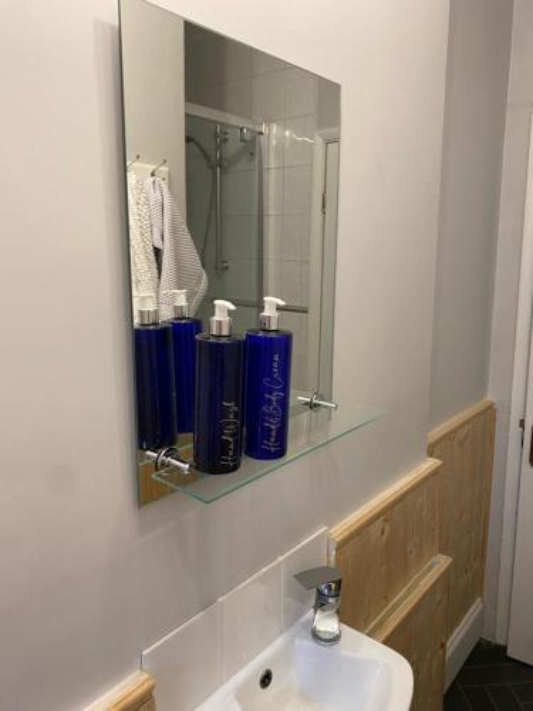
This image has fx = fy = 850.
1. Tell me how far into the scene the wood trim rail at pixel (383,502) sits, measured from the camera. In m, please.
1.712 m
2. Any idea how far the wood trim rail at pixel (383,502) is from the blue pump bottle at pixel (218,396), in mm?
689 mm
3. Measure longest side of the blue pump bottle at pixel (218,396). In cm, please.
23.2 cm
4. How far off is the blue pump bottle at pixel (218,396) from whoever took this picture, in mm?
1141 mm
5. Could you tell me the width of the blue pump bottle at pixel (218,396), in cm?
6.0 cm
